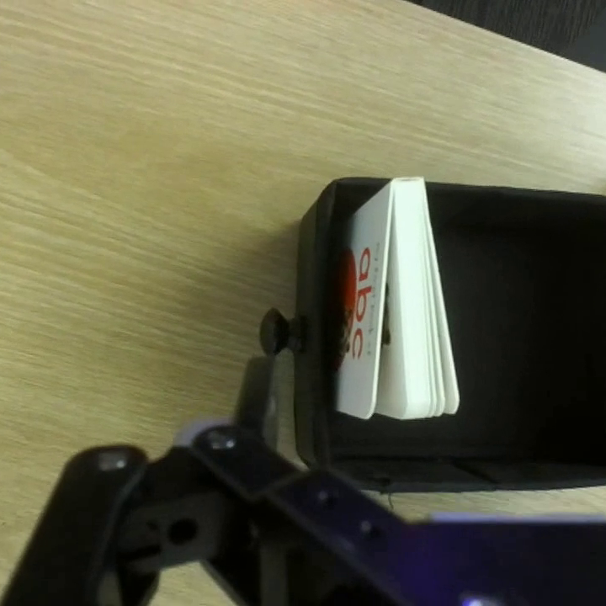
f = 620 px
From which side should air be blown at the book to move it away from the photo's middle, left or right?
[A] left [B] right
A
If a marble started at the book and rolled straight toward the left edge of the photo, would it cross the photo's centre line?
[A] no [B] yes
B
